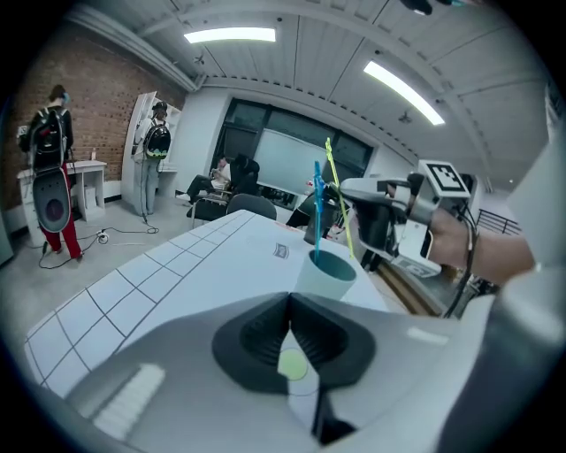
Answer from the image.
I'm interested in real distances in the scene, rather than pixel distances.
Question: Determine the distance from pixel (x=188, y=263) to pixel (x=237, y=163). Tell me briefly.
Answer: approx 2.45 meters

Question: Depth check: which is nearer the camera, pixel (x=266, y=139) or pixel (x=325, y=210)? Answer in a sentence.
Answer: It looks like pixel (x=325, y=210) is nearer.

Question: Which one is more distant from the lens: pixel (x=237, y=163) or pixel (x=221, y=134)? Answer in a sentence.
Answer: The more distant is pixel (x=221, y=134).

